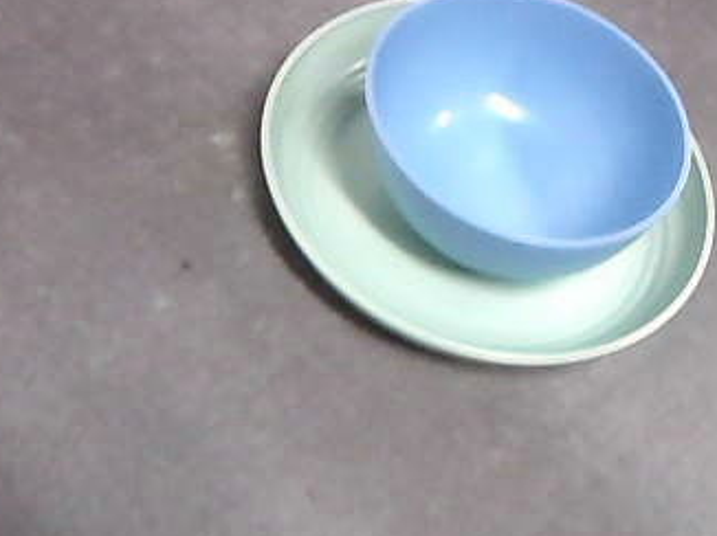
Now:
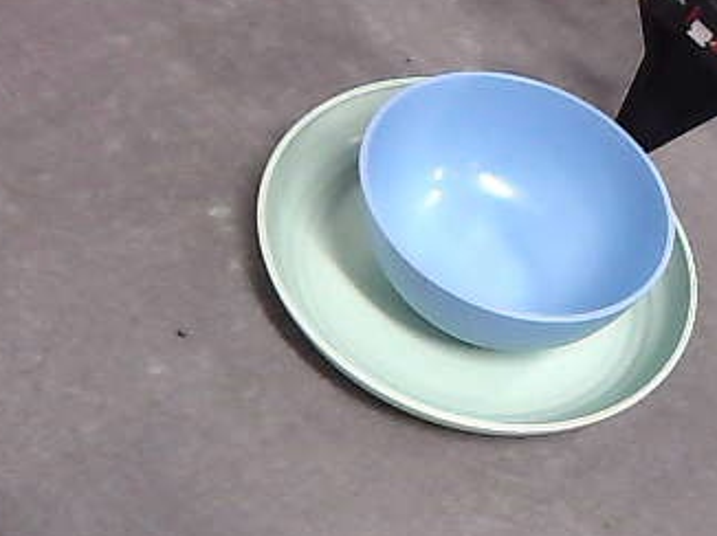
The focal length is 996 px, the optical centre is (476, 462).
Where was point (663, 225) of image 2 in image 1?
[679, 147]
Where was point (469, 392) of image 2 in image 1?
[481, 323]
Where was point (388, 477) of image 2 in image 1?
[399, 411]
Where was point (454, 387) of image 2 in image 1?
[465, 319]
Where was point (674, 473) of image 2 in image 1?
[690, 405]
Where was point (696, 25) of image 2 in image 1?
out of view
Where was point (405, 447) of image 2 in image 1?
[417, 380]
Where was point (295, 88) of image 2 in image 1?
[298, 9]
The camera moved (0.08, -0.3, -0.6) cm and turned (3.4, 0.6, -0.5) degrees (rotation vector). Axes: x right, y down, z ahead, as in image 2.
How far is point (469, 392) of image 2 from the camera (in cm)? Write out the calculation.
Match in image 1: (481, 323)
Lens distortion: small
Corrected for the turn = (481, 323) rotated by (-3.4, -0.6, 0.5) degrees = (472, 383)
Shift in y = 383 - 392 = -9 px, too small to triangulate
Depth ≈ 42.7 cm
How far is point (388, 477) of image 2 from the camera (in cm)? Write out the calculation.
Match in image 1: (399, 411)
Lens distortion: small
Corrected for the turn = (399, 411) rotated by (-3.4, -0.6, 0.5) degrees = (389, 469)
Shift in y = 469 - 477 = -8 px, too small to triangulate
Depth ≈ 40.2 cm
